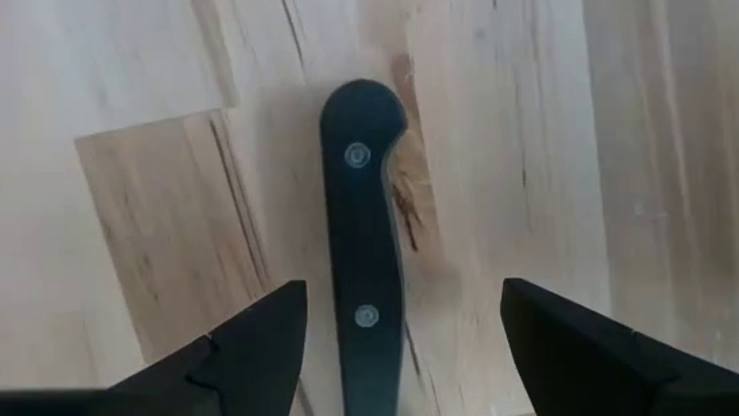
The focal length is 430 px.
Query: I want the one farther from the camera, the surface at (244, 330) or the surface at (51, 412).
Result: the surface at (244, 330)
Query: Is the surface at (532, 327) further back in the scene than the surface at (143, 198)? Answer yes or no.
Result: no
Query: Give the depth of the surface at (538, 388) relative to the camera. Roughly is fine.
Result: 88 mm
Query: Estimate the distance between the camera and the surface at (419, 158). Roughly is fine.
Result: 112 mm
